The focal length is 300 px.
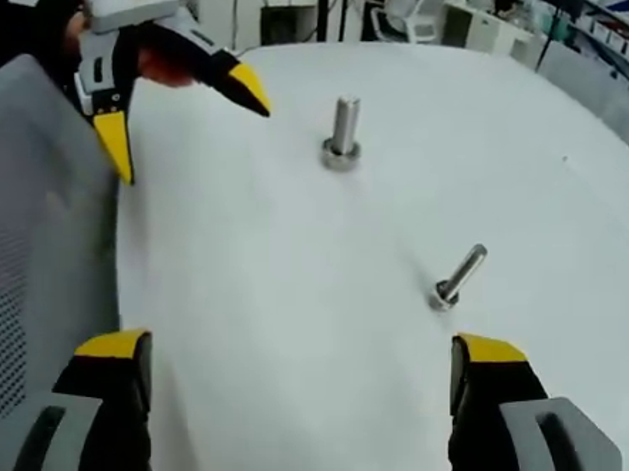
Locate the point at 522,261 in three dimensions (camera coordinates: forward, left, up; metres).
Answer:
(0.222, -0.186, -0.027)

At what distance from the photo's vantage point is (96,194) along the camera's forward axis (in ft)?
0.775

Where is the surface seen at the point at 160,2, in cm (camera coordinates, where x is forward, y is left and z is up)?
(15.4, 11.4, 17.5)

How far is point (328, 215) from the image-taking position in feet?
0.782

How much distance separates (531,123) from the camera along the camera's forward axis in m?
0.417

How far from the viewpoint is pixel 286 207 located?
0.241 meters

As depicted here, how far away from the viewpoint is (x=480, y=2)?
2.680 metres

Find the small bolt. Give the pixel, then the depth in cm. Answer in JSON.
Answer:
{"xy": [457, 275], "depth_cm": 16.9}

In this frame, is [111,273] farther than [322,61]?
No

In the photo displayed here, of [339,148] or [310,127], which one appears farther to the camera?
[310,127]

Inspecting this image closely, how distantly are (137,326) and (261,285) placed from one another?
3.48 inches

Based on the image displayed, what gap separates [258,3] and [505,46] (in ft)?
9.106

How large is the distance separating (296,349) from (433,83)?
489 millimetres

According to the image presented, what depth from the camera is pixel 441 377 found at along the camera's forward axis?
0.162 meters

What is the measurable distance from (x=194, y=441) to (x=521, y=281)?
261 millimetres

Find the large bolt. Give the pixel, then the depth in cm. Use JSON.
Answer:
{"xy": [343, 134], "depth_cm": 25.0}

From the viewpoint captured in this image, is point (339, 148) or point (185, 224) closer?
point (185, 224)

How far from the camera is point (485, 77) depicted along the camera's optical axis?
539 millimetres

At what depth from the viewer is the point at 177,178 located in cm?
25.3
